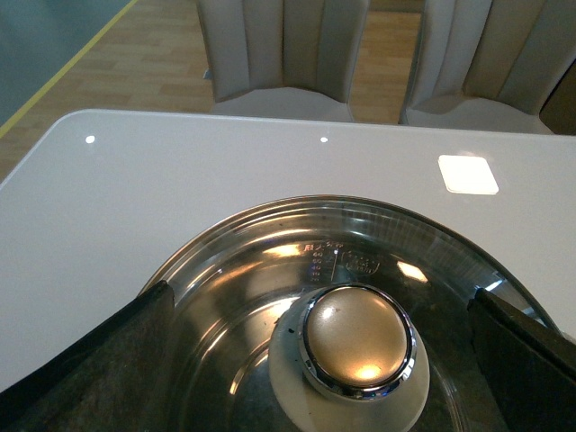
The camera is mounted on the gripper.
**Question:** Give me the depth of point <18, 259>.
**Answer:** approximately 40.2 cm

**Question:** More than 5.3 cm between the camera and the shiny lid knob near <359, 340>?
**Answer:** yes

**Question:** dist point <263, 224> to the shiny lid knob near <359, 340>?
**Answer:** approximately 12.6 cm

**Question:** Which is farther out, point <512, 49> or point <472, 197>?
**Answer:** point <512, 49>

